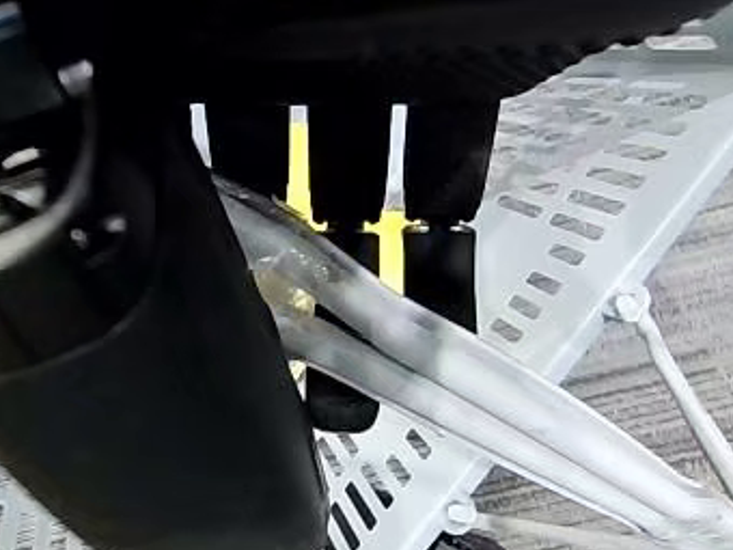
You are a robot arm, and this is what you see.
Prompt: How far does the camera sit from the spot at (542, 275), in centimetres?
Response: approx. 31.7 centimetres

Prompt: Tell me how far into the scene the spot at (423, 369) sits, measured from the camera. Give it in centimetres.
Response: approx. 10.9 centimetres

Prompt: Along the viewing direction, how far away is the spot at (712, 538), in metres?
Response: approx. 0.160 metres

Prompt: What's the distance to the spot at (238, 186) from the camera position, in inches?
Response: approx. 4.2 inches

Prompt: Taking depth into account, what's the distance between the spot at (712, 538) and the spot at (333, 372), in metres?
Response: approx. 0.112 metres

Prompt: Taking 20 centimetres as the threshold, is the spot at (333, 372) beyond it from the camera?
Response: no

